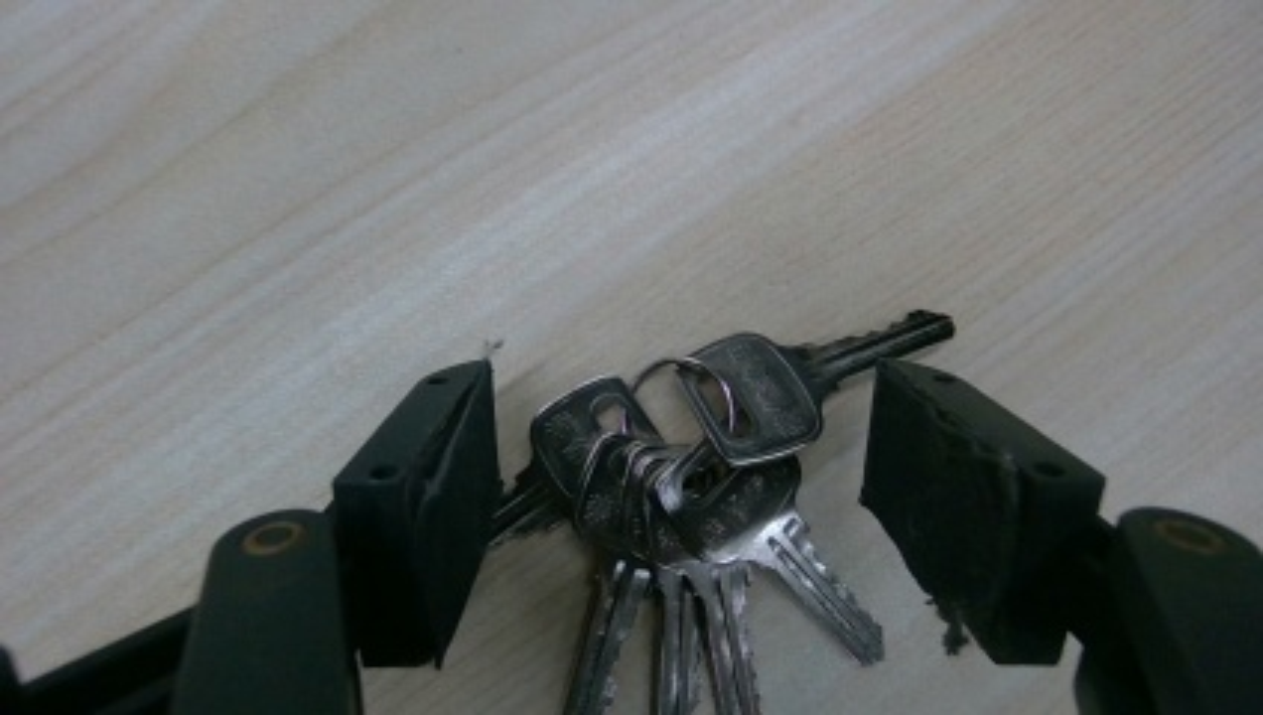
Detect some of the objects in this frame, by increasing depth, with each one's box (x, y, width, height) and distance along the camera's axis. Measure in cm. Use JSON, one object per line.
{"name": "silver metal key", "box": [563, 432, 89, 283], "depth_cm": 11.1}
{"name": "silver metal key", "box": [652, 456, 233, 208], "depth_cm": 11.1}
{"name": "silver metal key", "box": [626, 447, 77, 268], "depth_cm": 11.2}
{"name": "silver metal key", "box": [676, 310, 277, 155], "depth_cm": 11.2}
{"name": "silver metal key", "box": [491, 375, 167, 170], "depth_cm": 11.3}

